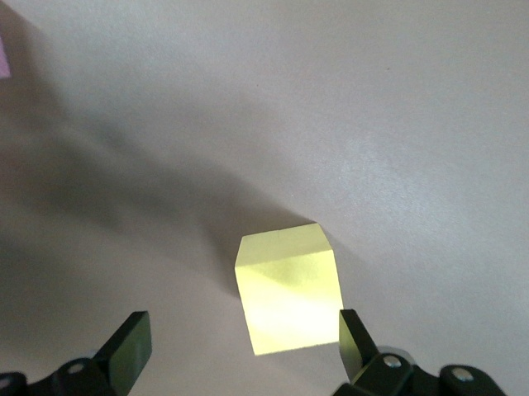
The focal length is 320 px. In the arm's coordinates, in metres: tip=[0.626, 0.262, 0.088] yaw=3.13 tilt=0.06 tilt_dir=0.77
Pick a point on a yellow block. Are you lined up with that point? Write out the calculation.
Yellow block: pixel (288, 297)
Where the gripper would land: (250, 289)
Offset right in the picture ≈ 0.024 m
Offset up in the picture ≈ -0.005 m
Picture right, in the arm's axes = (cos(yaw), sin(yaw)) = (cos(3.13), sin(3.13)) = (-1.000, 0.012)
Picture up, in the arm's axes = (-sin(yaw), cos(yaw)) = (-0.012, -1.000)
Move = offset right * picture right + offset up * picture up = 0.024 * (-1.000, 0.012) + (-0.005) * (-0.012, -1.000) = (-0.024, 0.005) m
Target = tip + move = (0.626, 0.262) + (-0.024, 0.005) = (0.602, 0.267) m
Length of the move = sqrt((-0.024)^2 + 0.005^2) = 0.025 m
Lined up (within 0.02 m)? 0.025 >= 0.02, so no
